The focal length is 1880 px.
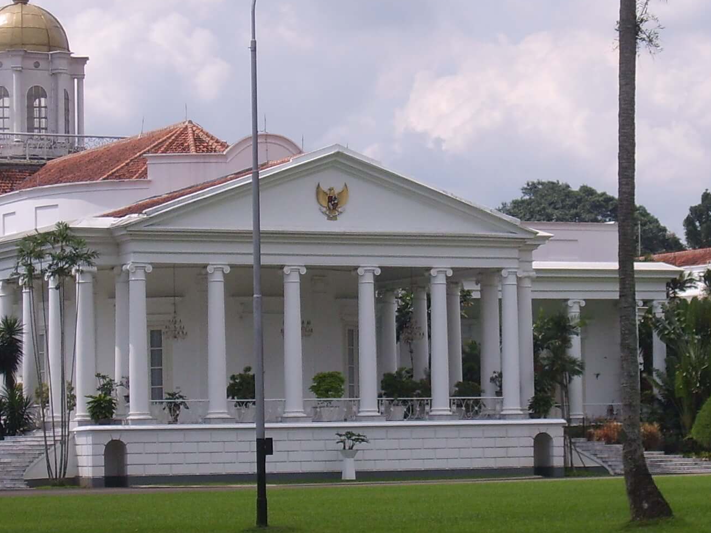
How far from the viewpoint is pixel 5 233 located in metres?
56.3

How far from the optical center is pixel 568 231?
201ft

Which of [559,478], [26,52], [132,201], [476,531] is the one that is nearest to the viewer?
[476,531]

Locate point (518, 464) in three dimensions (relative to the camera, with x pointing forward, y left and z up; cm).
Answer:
(4817, -417, -509)

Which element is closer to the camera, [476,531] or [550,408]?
[476,531]

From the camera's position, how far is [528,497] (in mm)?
32122

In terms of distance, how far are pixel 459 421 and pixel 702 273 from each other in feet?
51.7

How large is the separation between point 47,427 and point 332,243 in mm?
8580

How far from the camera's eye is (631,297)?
24685 mm

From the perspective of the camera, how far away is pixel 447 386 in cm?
4915

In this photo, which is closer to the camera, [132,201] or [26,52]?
[132,201]

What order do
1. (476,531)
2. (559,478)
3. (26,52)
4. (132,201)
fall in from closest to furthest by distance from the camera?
(476,531), (559,478), (132,201), (26,52)

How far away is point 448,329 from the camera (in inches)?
2106

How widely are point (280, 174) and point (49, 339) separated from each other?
8.24 m

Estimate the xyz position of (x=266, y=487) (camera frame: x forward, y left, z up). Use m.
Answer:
(33.30, 1.56, -3.89)

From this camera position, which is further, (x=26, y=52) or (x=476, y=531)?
(x=26, y=52)

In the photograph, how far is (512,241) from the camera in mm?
50507

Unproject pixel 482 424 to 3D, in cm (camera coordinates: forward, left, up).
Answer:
(4807, -326, -404)

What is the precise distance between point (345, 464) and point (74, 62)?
29.3 metres

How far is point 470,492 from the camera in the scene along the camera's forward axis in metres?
34.9

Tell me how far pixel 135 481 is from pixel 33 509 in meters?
12.5

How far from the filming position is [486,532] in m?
24.2

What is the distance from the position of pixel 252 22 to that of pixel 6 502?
11.4 m
